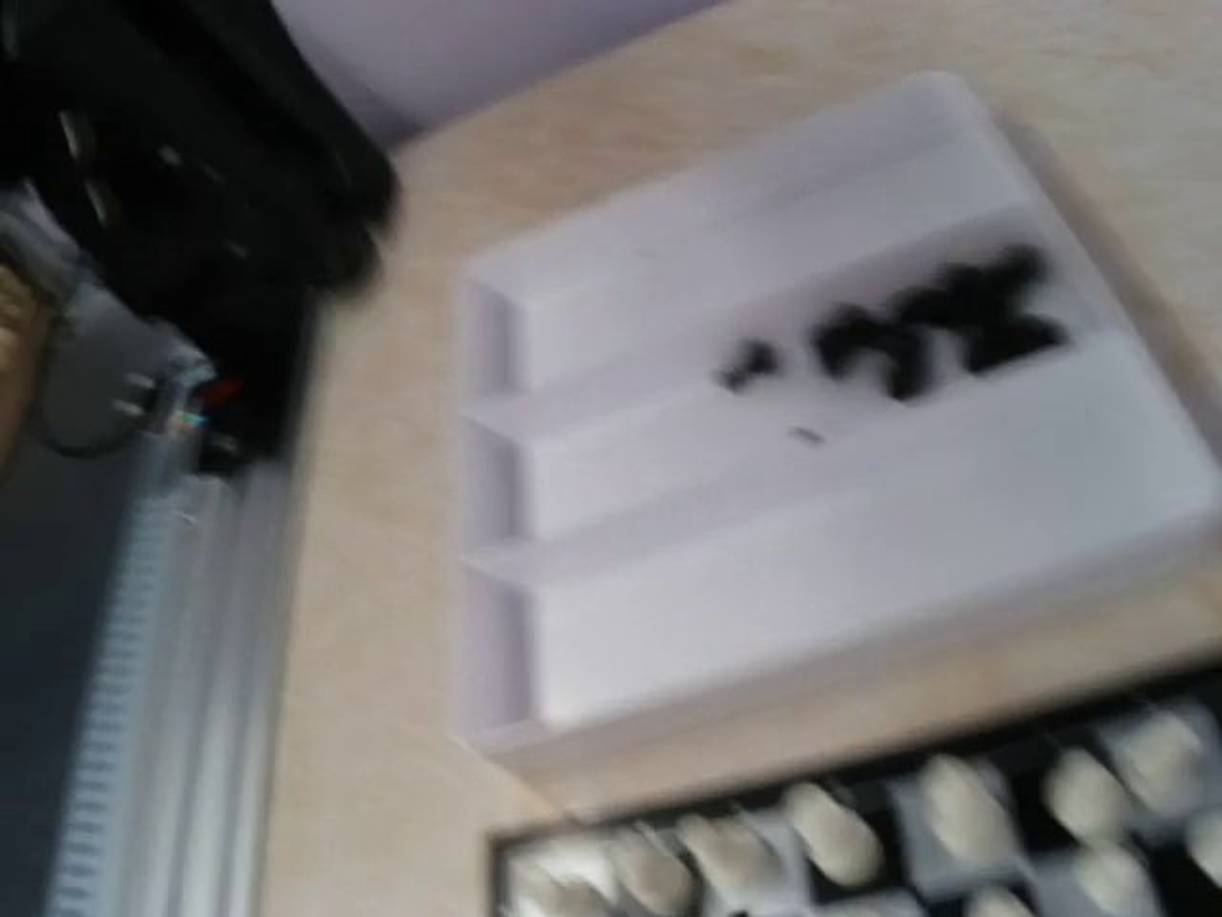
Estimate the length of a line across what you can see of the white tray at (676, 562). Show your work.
Actual size ≈ 28.3 cm
Edges: (461, 548), (1110, 292)
Size in the image = √((1110 − 461)² + (548 − 292)²) = 698 px
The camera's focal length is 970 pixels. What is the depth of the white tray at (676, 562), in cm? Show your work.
Distance from the camera = focal length × actual size / size in the image = 970 × 28.3 / 698 = 39.3 cm
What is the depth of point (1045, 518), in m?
0.319
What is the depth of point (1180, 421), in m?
0.299
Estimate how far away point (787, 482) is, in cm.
36.1
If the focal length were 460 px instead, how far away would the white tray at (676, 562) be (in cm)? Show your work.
Distance from the camera = focal length × actual size / size in the image = 460 × 28.3 / 698 = 18.7 cm
